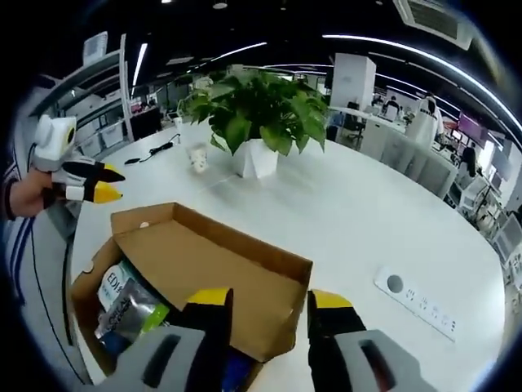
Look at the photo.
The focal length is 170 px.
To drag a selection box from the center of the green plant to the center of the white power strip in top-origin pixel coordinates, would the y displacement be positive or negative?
positive
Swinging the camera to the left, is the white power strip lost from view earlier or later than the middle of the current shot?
earlier
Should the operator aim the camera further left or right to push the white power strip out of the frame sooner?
left
